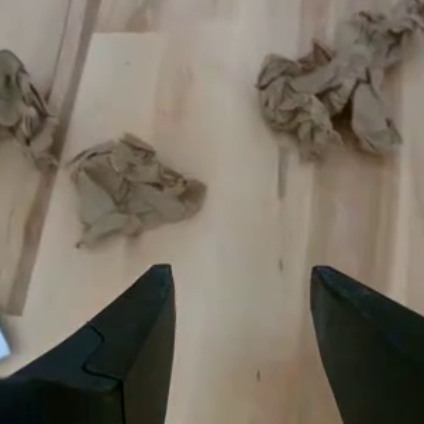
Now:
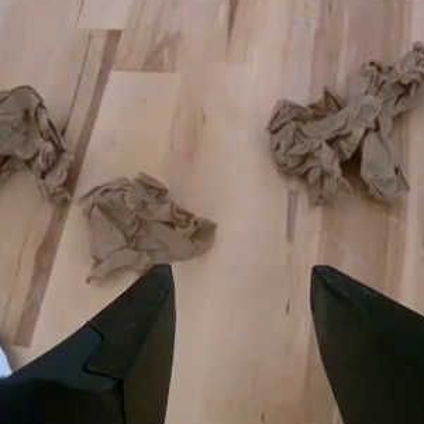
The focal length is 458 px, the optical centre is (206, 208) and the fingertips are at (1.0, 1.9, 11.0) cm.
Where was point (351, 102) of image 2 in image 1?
[341, 53]
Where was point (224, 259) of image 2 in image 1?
[215, 220]
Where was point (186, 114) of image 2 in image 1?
[172, 74]
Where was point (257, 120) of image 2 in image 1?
[244, 76]
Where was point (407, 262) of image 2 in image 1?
[401, 215]
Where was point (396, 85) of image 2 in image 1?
[387, 34]
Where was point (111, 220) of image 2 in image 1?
[99, 184]
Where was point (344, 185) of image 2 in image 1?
[335, 138]
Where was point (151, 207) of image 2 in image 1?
[138, 169]
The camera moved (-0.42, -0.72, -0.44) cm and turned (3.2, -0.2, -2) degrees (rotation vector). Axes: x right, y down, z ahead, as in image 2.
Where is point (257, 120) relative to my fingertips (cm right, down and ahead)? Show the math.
Match in image 1: (244, 76)
Lens distortion: small
Without the rotation = (244, 76) rotated by (-3.2, 0.2, 2) degrees = (249, 105)
Shift in y = 105 - 120 = -15 px
Pixels from centre = 105 - 208 = -103 px
Depth = (focal length * move down - pixels from centre * move ahead) / shift = (458 * (-0.72) - (-103) * (-0.44)) / (-15) = (-329.76 - 45.32) / (-15) = -375.08 / (-15) = 25.0 cm
Right of the camera = (x - centre x) * depth / focal length = (257 - 206) * 25.0 / 458 = 2.8 cm
Down from the camera = (y - centre y) * depth / focal length = (120 - 208) * 25.0 / 458 = -4.8 cm
From the fingertips = (right, down, depth) - fingertips = (2.8, -4.8, 25.0) - (1.0, 1.9, 11.0) = (1.8, -6.7, 14.0) cm
Would closing now pinch that exact spot? no
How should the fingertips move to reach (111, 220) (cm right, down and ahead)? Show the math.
Match in image 1: (99, 184)
Lens distortion: small
Without the rotation = (99, 184) rotated by (-3.2, 0.2, 2) degrees = (101, 206)
Shift in y = 206 - 220 = -14 px
Pixels from centre = 206 - 208 = -2 px
Depth = (focal length * move down - pixels from centre * move ahead) / shift = (458 * (-0.72) - (-2) * (-0.44)) / (-14) = (-329.76 - 0.88) / (-14) = -330.64 / (-14) = 23.6 cm
Right of the camera = (x - centre x) * depth / focal length = (111 - 206) * 23.6 / 458 = -4.9 cm
Down from the camera = (y - centre y) * depth / focal length = (220 - 208) * 23.6 / 458 = 0.6 cm
From the fingertips = (right, down, depth) - fingertips = (-4.9, 0.6, 23.6) - (1.0, 1.9, 11.0) = (-5.9, -1.3, 12.6) cm
Would closing now pinch that exact spot? no
